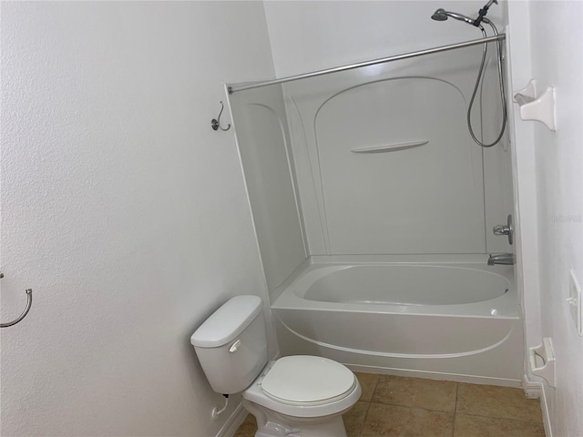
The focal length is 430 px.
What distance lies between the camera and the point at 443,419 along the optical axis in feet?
6.89

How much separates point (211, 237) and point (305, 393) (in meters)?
0.85

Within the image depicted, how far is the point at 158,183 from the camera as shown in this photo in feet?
5.92

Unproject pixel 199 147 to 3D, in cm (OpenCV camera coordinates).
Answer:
(-45, -35, 208)

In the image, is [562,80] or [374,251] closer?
[562,80]

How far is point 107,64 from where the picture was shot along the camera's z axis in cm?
159

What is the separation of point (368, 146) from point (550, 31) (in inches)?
71.0

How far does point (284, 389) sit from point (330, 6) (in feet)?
7.34

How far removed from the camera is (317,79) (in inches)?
113

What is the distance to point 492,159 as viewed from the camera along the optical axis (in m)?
2.59

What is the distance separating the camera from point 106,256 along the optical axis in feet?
5.03

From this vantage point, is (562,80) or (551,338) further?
(551,338)

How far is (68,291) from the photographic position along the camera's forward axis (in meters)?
1.39

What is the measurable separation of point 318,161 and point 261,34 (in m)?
0.91

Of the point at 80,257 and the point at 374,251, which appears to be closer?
the point at 80,257

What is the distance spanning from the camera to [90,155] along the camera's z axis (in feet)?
4.92

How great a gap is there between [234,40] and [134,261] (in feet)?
4.71

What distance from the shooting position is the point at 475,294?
2.71 metres

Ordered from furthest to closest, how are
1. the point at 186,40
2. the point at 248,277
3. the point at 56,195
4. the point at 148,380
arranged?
the point at 248,277 > the point at 186,40 > the point at 148,380 > the point at 56,195

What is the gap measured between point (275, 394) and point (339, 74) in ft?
6.48

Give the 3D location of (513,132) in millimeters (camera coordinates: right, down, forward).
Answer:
(938, -364, 1819)

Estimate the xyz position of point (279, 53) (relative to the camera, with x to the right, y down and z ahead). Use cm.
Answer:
(-8, -110, 287)

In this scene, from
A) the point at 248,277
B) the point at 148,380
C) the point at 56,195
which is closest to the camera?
the point at 56,195
